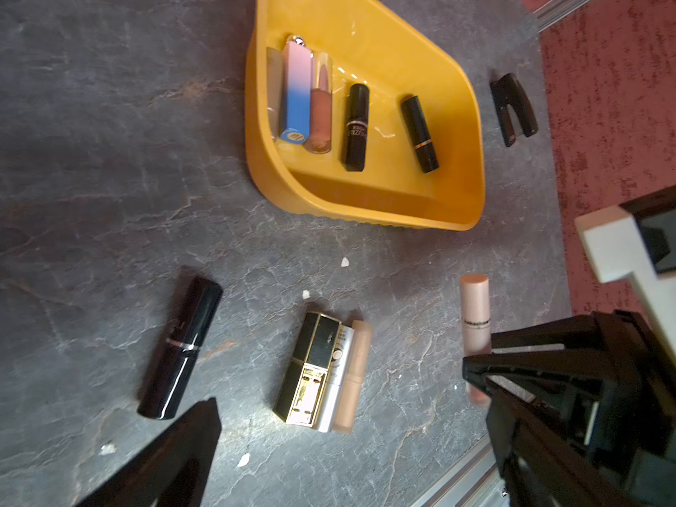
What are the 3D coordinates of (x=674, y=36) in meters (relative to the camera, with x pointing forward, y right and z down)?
(0.496, 0.635, -0.382)

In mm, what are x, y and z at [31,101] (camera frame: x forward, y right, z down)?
(161, -163, -76)

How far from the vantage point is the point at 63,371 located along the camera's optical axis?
0.524ft

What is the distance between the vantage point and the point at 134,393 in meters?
0.176

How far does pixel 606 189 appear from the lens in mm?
591

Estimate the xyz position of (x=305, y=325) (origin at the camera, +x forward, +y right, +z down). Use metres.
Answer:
(0.231, -0.025, 0.054)

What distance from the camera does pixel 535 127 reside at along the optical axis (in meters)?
0.451

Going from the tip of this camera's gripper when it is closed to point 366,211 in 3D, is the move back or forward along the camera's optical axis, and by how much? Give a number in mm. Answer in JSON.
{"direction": "forward", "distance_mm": 104}

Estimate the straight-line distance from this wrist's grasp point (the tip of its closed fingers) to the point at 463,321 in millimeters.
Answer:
128

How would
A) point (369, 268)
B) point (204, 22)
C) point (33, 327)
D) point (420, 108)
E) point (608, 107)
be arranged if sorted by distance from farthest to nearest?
point (608, 107) → point (420, 108) → point (369, 268) → point (204, 22) → point (33, 327)

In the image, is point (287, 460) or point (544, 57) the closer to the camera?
point (287, 460)

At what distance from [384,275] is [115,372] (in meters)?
0.219

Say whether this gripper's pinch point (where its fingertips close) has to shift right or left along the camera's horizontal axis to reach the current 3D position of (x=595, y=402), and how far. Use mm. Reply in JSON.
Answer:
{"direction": "right", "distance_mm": 129}

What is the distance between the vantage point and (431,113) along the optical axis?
0.333 metres

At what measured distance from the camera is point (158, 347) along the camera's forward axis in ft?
0.605

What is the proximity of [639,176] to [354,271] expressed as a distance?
26.86 inches

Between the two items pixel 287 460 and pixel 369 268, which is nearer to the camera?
pixel 287 460

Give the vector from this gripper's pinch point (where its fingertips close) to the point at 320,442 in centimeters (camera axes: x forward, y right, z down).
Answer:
(14.4, -1.9, 9.7)

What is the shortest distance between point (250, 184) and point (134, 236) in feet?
0.268

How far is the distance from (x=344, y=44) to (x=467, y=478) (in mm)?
470

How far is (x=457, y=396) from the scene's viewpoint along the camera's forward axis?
0.348 metres

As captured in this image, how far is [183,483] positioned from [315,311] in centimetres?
16.5

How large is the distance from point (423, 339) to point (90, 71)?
343 millimetres

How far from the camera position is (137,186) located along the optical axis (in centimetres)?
18.4

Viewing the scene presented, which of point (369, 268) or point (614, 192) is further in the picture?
point (614, 192)

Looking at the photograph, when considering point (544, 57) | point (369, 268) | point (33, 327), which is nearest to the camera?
point (33, 327)

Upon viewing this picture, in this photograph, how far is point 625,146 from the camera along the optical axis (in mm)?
560
